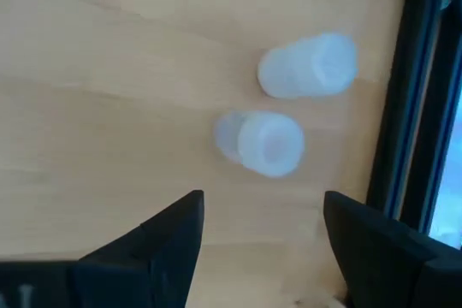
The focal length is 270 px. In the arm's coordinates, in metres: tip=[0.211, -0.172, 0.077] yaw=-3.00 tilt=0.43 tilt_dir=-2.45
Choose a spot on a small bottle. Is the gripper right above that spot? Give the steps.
Small bottle: at (263, 127)
Where the gripper would land: (213, 162)
Error right in the image ≈ 0.013 m
Error up in the image ≈ 0.026 m
Image right, in the arm's axes = (cos(yaw), sin(yaw)) = (cos(-3.00), sin(-3.00)) = (-0.990, -0.141)
Image up, in the arm's axes = (-sin(yaw), cos(yaw)) = (0.141, -0.990)
Move = error right * image right + error up * image up = 0.013 * (-0.990, -0.141) + 0.026 * (0.141, -0.990) = (-0.009, -0.028) m
Goal = tip + move = (0.211, -0.172) + (-0.009, -0.028) = (0.202, -0.200) m
Length of the move = sqrt((-0.009)^2 + (-0.028)^2) = 0.029 m
Lined up (within 0.02 m)? 0.029 >= 0.02, so no
